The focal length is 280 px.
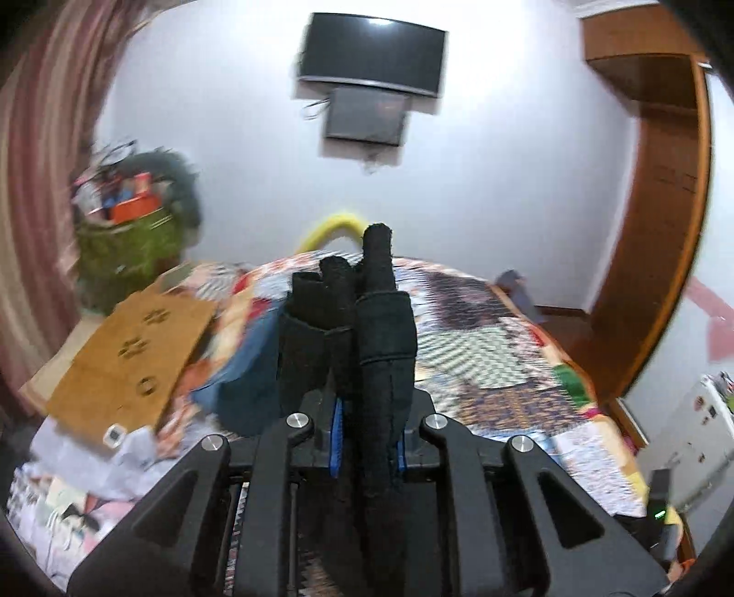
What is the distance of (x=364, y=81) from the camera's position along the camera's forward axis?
1.09m

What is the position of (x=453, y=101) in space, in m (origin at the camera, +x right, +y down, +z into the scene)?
(0.466, -1.053, 1.209)

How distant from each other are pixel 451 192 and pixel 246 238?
120.7 cm

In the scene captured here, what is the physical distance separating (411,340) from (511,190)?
1.77 m

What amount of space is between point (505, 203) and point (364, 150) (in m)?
0.91

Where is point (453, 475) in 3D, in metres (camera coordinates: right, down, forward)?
(0.021, 0.044, 0.056)

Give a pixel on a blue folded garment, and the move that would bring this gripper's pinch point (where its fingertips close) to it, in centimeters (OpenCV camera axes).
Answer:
(239, 368), offset (-23.0, 9.4, 32.7)

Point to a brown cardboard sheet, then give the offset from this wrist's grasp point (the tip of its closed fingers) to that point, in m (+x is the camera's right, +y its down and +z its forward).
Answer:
[133,363], offset (-0.517, 0.114, 0.319)

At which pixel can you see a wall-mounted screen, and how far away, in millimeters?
(372, 55), 1016 millimeters

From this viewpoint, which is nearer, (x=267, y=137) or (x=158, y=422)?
(x=158, y=422)

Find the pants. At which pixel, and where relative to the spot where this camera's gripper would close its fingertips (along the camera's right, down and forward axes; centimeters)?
(367, 322), offset (0.0, -2.7, -4.7)

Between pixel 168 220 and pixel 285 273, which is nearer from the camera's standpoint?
pixel 285 273

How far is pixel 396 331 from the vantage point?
8.2 cm

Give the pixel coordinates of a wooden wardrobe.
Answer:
(656,230)

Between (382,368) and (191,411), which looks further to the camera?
(191,411)

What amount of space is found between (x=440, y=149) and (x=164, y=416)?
1.60 m

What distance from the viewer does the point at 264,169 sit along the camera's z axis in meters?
1.33

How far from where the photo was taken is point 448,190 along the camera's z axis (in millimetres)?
1473

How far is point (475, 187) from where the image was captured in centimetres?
146.8

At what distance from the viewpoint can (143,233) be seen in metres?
1.01

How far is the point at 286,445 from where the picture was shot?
0.222 feet

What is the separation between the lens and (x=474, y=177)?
1439 mm
